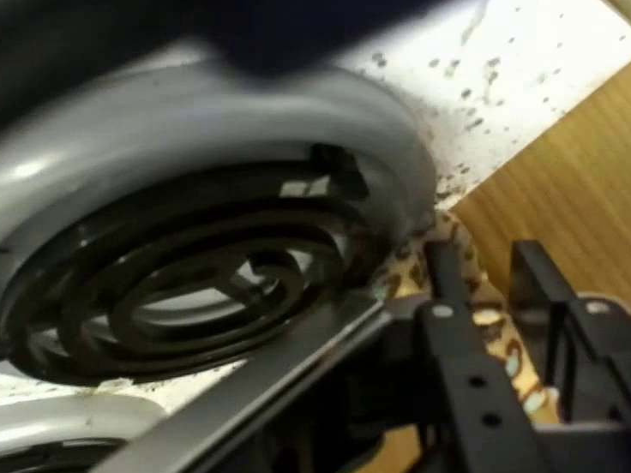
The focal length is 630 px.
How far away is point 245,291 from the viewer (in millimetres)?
172

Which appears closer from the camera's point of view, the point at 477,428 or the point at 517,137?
the point at 477,428

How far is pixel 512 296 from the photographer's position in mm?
134

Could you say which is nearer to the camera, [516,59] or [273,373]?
[273,373]

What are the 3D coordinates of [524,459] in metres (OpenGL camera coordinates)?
(0.026, -0.028, -0.077)

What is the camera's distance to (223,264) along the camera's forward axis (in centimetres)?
15.1

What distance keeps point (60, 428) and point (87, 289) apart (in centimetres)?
10.7

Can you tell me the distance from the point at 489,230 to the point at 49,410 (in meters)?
0.155

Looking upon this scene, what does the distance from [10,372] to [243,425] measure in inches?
4.35

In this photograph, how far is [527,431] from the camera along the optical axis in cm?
8.4

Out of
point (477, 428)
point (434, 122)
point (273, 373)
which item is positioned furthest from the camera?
point (434, 122)

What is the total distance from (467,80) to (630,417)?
8.3 cm

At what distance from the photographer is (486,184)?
0.626 ft

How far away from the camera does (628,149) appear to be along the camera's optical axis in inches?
6.21

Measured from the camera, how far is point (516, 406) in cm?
9.0

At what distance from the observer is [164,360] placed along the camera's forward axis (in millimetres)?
181

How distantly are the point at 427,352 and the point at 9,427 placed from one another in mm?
157

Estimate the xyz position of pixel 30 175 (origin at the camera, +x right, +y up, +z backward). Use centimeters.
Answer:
(-4.8, 1.1, -11.3)

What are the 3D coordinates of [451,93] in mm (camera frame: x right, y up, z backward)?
(32, 34, -144)

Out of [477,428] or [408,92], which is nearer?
[477,428]

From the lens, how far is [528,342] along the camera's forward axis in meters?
0.123

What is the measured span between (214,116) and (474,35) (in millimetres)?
57

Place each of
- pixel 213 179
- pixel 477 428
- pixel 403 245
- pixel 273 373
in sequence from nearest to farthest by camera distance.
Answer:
pixel 477 428 < pixel 273 373 < pixel 213 179 < pixel 403 245
